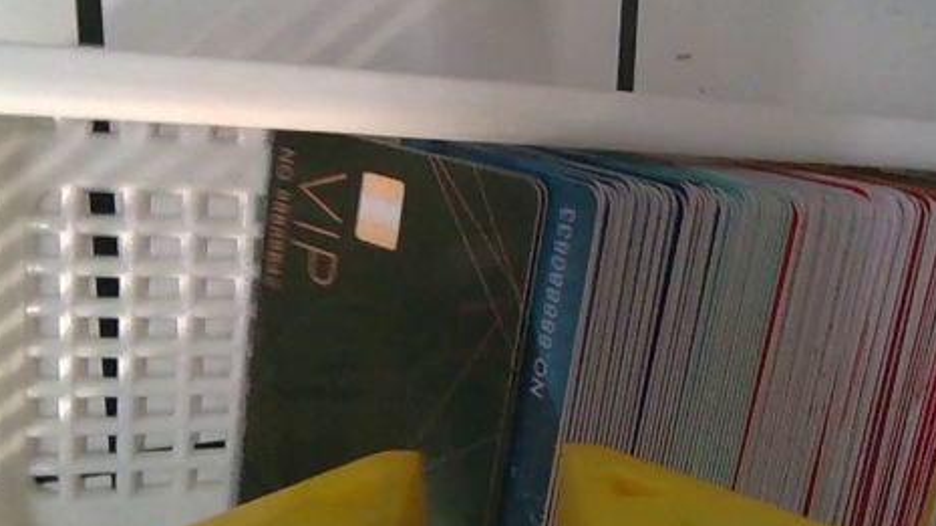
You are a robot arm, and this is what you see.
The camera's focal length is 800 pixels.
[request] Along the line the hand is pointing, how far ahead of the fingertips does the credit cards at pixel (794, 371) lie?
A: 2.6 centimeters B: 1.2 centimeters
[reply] A: 2.6 centimeters
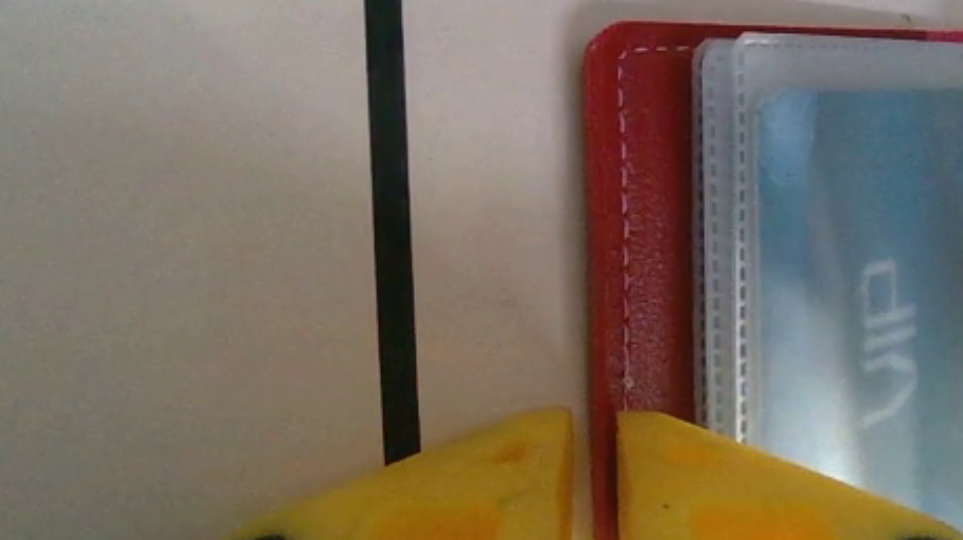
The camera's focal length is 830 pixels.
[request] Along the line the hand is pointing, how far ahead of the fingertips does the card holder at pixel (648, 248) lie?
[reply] 1.2 centimeters
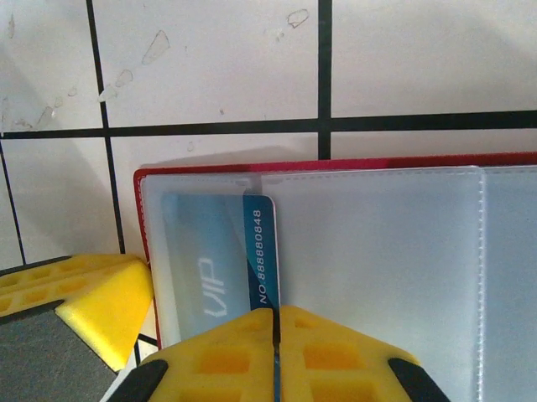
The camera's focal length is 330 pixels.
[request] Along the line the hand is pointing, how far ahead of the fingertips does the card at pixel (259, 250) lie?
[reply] 1.7 centimeters
